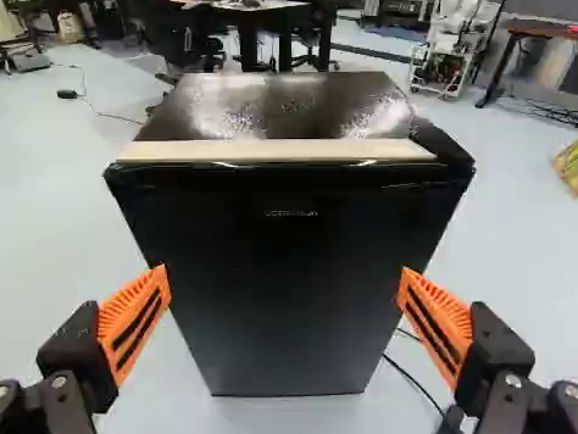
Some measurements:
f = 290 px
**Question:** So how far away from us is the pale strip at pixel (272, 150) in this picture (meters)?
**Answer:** 0.398 meters

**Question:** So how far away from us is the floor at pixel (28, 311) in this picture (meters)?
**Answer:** 1.069 meters

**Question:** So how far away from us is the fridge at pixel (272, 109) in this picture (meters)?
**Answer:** 0.501 meters

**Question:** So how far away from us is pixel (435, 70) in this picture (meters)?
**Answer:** 2.629 meters

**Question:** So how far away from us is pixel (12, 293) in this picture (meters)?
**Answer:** 1.129 meters

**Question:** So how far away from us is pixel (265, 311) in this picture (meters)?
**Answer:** 0.560 meters

